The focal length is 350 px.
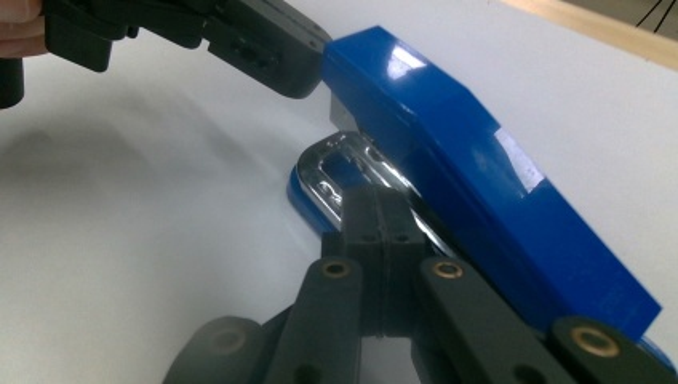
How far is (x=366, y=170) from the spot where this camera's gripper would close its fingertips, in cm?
1.5

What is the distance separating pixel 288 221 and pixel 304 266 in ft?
0.068

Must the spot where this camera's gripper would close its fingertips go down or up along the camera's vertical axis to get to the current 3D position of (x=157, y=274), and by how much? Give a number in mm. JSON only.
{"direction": "down", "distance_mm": 23}

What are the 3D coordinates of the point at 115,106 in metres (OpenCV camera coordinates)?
(-0.117, -0.045, 0.181)

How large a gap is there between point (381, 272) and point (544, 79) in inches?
7.62

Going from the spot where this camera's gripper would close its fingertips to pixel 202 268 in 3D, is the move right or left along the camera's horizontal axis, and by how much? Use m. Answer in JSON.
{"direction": "left", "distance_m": 0.057}

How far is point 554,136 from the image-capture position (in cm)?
16.9

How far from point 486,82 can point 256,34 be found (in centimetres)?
14.1

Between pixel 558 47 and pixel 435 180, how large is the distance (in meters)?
0.200

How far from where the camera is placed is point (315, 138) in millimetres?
166

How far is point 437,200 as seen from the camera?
9.0 cm

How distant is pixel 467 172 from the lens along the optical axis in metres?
0.085

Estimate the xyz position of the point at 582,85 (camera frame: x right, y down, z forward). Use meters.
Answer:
(0.139, -0.060, 0.197)

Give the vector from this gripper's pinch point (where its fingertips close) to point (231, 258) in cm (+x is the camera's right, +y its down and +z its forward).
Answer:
(-4.8, 1.8, 1.3)

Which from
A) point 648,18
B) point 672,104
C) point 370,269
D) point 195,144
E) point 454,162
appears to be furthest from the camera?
point 648,18

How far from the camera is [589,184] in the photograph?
0.150 metres

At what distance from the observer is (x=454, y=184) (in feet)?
0.281

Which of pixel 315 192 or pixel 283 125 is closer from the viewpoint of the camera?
pixel 315 192

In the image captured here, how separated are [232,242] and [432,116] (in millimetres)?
85

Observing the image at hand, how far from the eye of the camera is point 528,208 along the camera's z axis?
0.274ft

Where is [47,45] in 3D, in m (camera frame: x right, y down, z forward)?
(-0.091, -0.045, 0.108)

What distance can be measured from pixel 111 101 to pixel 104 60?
0.083 m

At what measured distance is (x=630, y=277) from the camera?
0.080 metres

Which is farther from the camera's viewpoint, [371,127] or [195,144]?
[195,144]

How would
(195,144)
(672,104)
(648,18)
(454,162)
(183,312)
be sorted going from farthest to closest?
(648,18)
(672,104)
(195,144)
(183,312)
(454,162)

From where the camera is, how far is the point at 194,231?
13.3 cm

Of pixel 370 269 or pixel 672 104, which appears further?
pixel 672 104
